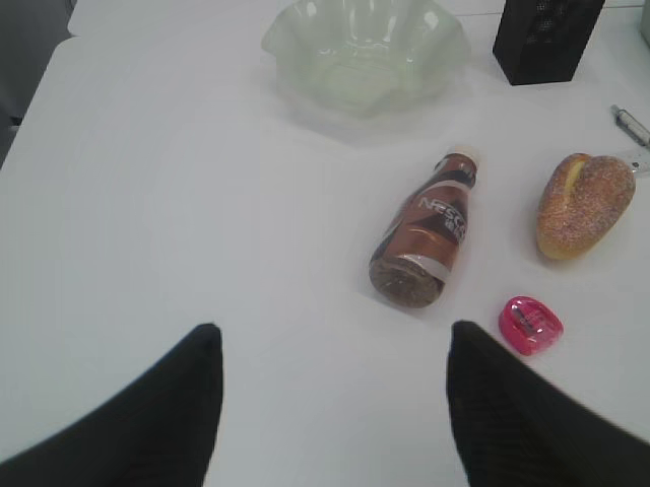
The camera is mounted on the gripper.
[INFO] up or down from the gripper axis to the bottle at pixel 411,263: down
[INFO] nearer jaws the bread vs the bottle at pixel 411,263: the bottle
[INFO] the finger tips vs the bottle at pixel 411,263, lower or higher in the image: lower
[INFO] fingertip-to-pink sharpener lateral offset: 0.15 metres to the right
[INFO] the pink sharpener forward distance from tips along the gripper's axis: 0.22 metres
